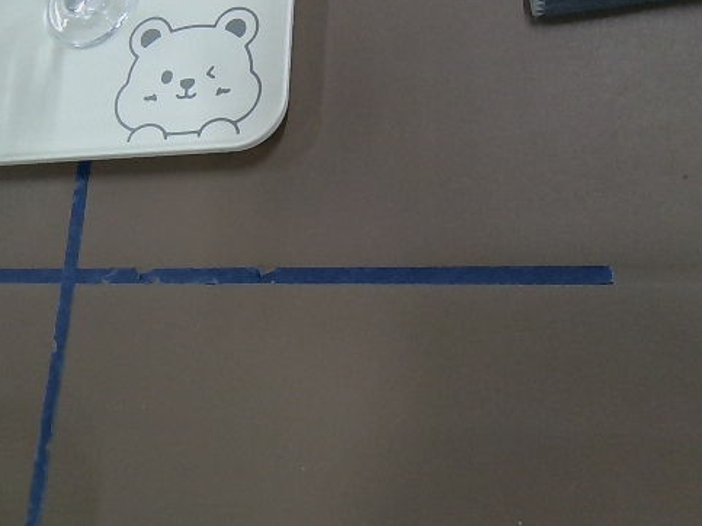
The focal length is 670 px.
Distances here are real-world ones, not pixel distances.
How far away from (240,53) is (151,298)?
0.167 metres

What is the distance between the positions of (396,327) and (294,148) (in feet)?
0.416

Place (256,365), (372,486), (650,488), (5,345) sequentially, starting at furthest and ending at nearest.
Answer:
(5,345) > (256,365) > (372,486) > (650,488)

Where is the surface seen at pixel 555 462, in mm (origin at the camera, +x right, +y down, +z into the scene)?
(102, 100, 339)

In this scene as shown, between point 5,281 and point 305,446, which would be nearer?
point 305,446

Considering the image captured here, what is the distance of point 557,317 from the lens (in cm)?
35.3

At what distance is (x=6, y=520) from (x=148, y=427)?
104 millimetres

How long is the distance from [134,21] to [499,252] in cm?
29.6

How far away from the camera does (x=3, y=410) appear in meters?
0.421

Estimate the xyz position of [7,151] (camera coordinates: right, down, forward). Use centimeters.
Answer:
(-23.6, -7.7, 45.9)

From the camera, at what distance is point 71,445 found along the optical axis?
1.327 feet

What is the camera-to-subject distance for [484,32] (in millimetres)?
395

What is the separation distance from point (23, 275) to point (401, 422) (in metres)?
0.263

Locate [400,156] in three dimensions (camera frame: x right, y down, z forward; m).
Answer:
(0.029, -0.063, 0.392)

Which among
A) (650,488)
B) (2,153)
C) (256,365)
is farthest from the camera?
(2,153)

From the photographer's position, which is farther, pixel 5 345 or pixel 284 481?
pixel 5 345

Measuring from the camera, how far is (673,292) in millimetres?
341

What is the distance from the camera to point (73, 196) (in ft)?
1.448

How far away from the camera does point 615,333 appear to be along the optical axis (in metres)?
0.344

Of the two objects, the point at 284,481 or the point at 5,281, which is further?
the point at 5,281

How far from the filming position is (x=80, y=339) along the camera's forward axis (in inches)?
16.46

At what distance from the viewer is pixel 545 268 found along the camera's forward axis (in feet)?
1.178

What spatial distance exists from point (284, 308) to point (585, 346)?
165mm
